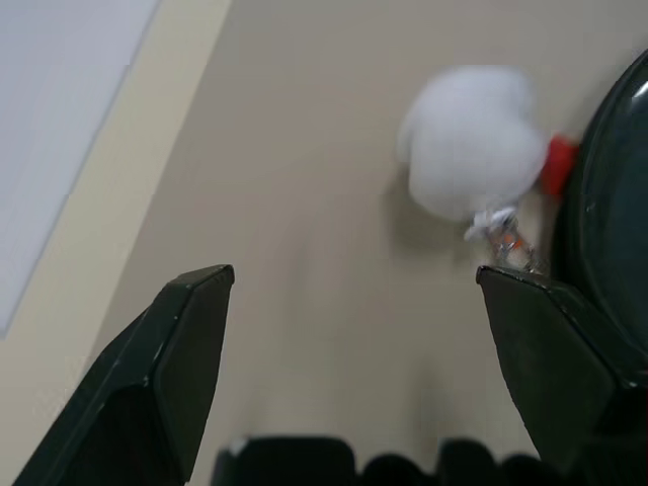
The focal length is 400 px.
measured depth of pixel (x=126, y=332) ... 6.7 cm
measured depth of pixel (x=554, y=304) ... 7.2 cm
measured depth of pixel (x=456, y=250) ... 17.2 cm
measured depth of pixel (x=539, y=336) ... 7.6 cm
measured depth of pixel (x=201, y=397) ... 7.6 cm
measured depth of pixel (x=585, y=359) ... 6.4 cm
